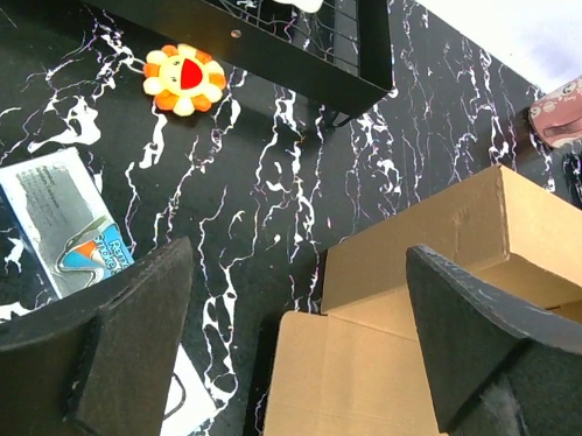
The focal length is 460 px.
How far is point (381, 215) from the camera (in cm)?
46.3
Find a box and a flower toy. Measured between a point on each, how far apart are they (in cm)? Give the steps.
Box: pixel (349, 401), depth ~ 36.4 cm
Flower toy: pixel (186, 81), depth ~ 37.1 cm
Gap in the image plane ~ 29.1 cm
Depth gap = 37.1 - 36.4 = 0.7 cm
Distance = sqrt(gap in the image plane**2 + depth gap**2) = sqrt(29.1**2 + 0.7**2) = 29.1 cm
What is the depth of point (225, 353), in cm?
32.5
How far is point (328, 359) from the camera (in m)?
0.37
